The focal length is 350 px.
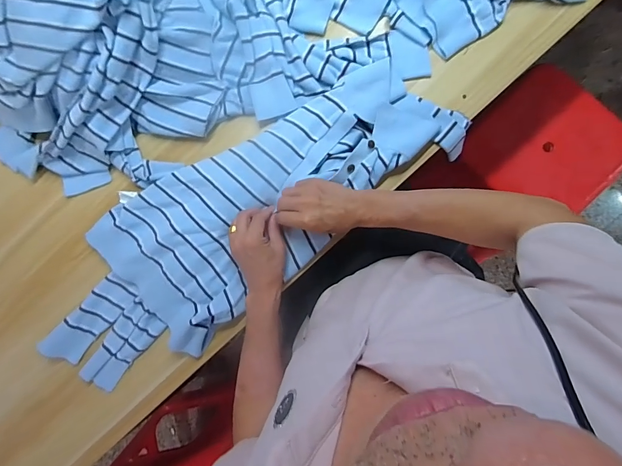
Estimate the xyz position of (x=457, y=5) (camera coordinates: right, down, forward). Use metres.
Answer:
(0.244, -0.378, 0.586)

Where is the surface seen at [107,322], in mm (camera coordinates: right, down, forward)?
(-367, 162, 634)

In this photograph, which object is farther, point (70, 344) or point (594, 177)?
point (594, 177)

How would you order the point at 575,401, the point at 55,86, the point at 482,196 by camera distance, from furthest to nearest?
1. the point at 55,86
2. the point at 482,196
3. the point at 575,401

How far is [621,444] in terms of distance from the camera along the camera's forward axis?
0.192 meters

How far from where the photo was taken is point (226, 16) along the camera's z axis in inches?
23.10

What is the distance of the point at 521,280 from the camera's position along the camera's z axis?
0.361 metres

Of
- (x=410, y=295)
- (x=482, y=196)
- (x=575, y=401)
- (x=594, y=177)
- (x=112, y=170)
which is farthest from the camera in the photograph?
(x=594, y=177)

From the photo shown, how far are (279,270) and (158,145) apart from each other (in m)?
0.334

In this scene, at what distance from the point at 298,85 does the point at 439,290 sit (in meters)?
0.423

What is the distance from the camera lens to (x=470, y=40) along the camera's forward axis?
0.589 m

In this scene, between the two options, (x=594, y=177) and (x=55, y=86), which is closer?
(x=55, y=86)

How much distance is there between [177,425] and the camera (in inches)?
50.78

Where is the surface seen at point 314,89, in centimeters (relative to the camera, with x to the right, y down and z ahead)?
(0.6, -24.7, 60.5)

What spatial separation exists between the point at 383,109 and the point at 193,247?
388mm

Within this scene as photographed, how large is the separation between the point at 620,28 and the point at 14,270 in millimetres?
1883

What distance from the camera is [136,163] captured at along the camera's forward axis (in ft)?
2.072

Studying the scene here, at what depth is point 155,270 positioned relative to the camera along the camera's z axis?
595 millimetres

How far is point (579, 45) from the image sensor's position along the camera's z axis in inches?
47.14

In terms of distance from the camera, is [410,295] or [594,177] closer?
[410,295]

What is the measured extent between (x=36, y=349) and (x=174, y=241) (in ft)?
1.091

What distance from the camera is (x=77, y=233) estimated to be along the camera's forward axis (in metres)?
0.654

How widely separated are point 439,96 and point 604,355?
1.597 ft
